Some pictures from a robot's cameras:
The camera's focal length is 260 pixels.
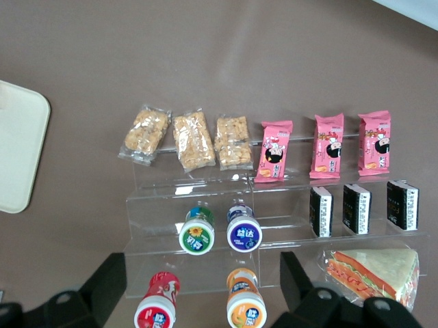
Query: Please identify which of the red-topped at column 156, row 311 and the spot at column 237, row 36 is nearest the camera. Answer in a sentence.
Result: The nearer to the camera, of the red-topped at column 156, row 311 and the spot at column 237, row 36, is the red-topped at column 156, row 311.
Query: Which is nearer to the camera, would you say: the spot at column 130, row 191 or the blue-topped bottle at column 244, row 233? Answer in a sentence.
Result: Comparing the spot at column 130, row 191 with the blue-topped bottle at column 244, row 233, the nearer to the camera is the blue-topped bottle at column 244, row 233.
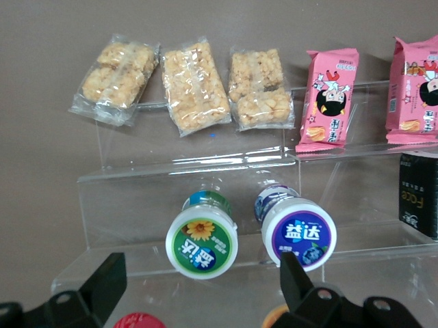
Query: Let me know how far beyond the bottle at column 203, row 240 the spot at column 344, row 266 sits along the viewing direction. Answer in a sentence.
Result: Relative to the camera, the spot at column 344, row 266 is deeper than the bottle at column 203, row 240 by 17.8cm.
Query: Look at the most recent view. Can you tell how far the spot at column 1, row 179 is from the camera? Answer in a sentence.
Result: Relative to the camera, the spot at column 1, row 179 sits at a depth of 36.0cm.
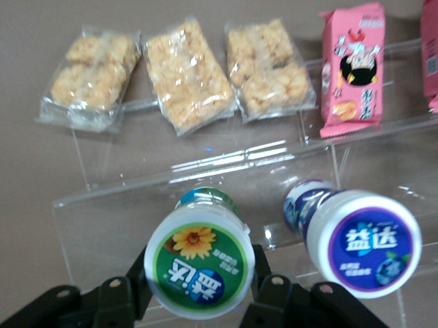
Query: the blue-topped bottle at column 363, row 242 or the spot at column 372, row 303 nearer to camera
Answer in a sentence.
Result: Comparing the blue-topped bottle at column 363, row 242 and the spot at column 372, row 303, the smaller distance from the camera belongs to the blue-topped bottle at column 363, row 242.
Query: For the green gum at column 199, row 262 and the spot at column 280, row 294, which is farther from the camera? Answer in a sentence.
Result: Between the green gum at column 199, row 262 and the spot at column 280, row 294, the greater distance from the camera belongs to the green gum at column 199, row 262.
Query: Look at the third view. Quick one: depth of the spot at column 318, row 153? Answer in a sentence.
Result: The spot at column 318, row 153 has a depth from the camera of 30.1cm.
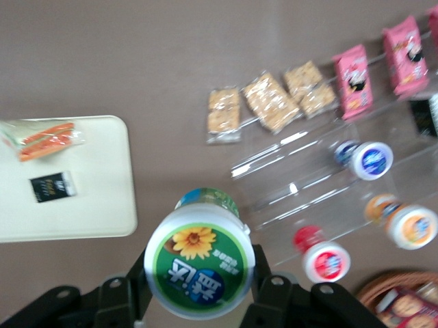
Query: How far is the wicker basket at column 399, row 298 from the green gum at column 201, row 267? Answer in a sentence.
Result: The wicker basket at column 399, row 298 and the green gum at column 201, row 267 are 61.5cm apart.
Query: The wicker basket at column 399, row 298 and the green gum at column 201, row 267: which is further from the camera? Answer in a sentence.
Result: Between the wicker basket at column 399, row 298 and the green gum at column 201, row 267, the more distant from the lens is the wicker basket.
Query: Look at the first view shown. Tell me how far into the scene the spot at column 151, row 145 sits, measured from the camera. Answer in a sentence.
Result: Measured from the camera, the spot at column 151, row 145 is 50.8cm away.
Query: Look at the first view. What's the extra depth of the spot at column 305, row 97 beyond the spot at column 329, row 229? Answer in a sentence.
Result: The distance from the camera to the spot at column 305, row 97 exceeds that to the spot at column 329, row 229 by 10.1cm.
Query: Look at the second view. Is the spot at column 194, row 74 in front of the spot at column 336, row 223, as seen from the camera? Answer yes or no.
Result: yes
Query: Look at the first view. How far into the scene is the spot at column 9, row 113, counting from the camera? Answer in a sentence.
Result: The camera sees the spot at column 9, row 113 at a depth of 53.8cm.
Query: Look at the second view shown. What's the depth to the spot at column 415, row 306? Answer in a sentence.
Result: Looking through the camera, the spot at column 415, row 306 is about 38.0cm away.
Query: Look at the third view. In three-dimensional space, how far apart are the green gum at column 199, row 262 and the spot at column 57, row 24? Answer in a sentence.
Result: The real-world distance between the green gum at column 199, row 262 and the spot at column 57, row 24 is approximately 31.3cm.
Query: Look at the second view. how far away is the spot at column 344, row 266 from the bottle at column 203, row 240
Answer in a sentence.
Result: A string stretched from the bottle at column 203, row 240 to the spot at column 344, row 266 would measure 27.5cm.
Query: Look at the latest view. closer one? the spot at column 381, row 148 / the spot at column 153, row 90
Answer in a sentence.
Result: Of the spot at column 381, row 148 and the spot at column 153, row 90, the lower depth value goes to the spot at column 381, row 148.
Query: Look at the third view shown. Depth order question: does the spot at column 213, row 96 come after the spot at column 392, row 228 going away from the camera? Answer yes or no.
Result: yes
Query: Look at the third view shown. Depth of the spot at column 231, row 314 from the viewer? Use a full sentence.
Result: The distance from the camera to the spot at column 231, row 314 comes out to 30.3cm.
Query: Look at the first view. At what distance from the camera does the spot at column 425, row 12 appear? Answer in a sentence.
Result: Seen from the camera, the spot at column 425, row 12 lies at a depth of 51.4cm.
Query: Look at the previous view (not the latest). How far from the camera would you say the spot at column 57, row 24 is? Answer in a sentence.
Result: Seen from the camera, the spot at column 57, row 24 lies at a depth of 29.0cm.
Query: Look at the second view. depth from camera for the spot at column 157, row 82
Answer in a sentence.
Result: The spot at column 157, row 82 has a depth from the camera of 35.1cm.
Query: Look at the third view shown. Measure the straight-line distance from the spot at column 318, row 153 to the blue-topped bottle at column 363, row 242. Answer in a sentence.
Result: The distance from the spot at column 318, row 153 to the blue-topped bottle at column 363, row 242 is 18.0cm.
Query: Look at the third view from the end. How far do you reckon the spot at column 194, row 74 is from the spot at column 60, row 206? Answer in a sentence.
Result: Between the spot at column 194, row 74 and the spot at column 60, row 206, the distance is 25.9cm.
